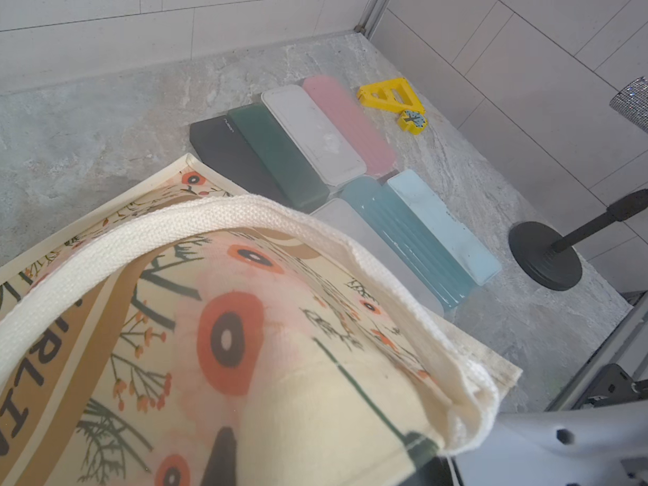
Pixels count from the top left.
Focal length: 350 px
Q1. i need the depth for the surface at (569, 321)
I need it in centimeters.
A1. 63.0 cm

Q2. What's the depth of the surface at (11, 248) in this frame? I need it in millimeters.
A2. 327 mm

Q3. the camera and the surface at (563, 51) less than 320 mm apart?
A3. No

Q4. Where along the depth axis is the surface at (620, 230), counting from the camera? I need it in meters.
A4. 0.752 m

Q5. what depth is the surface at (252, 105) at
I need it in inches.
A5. 21.5 in

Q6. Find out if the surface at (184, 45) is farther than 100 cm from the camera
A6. No

